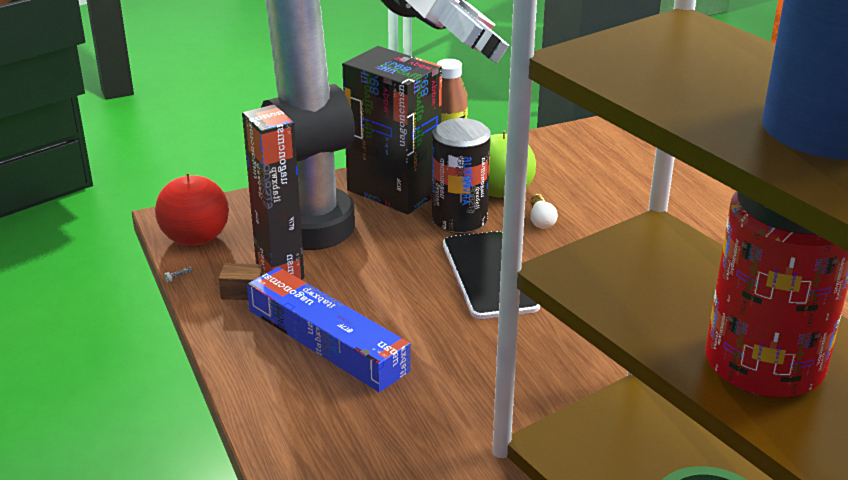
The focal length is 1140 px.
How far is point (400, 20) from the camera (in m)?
3.92
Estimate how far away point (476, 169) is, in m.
1.30
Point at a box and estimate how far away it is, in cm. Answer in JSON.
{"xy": [392, 126], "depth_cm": 132.7}
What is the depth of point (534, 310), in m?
1.21
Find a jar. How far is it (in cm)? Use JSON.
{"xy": [774, 303], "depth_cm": 74.4}
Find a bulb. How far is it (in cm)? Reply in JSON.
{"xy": [542, 212], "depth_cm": 133.2}
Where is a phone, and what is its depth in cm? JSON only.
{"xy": [481, 273], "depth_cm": 125.8}
